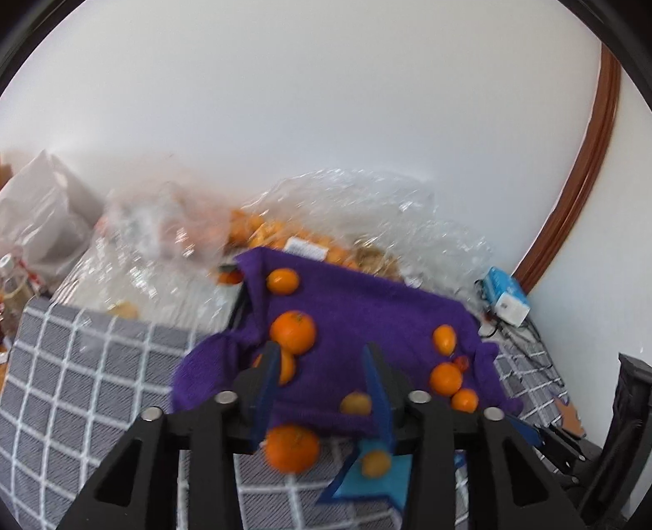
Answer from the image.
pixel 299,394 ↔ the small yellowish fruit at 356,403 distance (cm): 5
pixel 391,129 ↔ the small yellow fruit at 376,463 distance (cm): 44
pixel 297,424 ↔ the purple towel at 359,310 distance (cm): 19
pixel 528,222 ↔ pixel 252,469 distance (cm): 74
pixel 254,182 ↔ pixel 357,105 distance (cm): 20
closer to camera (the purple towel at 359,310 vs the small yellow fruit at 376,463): small yellow fruit
